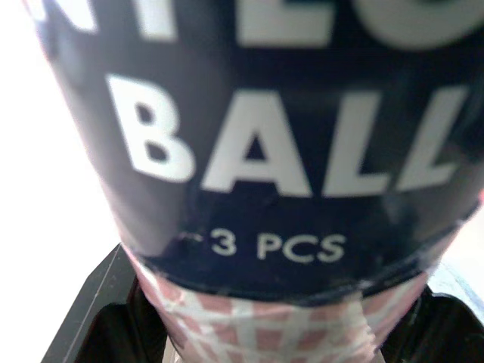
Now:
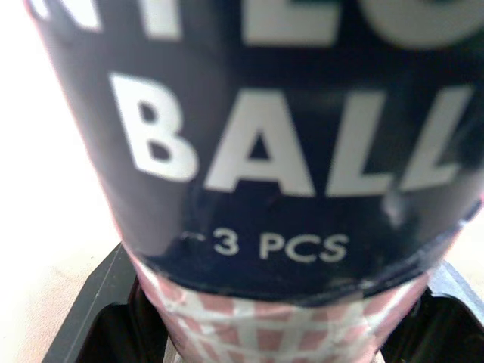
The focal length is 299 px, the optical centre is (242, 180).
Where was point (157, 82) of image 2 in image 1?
moved
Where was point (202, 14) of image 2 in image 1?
moved
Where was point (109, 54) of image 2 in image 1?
moved
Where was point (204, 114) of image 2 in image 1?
moved
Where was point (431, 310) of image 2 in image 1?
on the gripper
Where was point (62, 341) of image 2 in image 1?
on the gripper
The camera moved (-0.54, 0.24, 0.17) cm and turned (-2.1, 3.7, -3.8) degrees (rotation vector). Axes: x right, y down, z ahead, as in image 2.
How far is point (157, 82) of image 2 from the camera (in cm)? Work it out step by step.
Match in image 1: it moved, so can't triangulate
Depth ≈ 4.0 cm
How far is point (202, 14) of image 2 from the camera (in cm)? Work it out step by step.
Match in image 1: it moved, so can't triangulate
Depth ≈ 3.4 cm
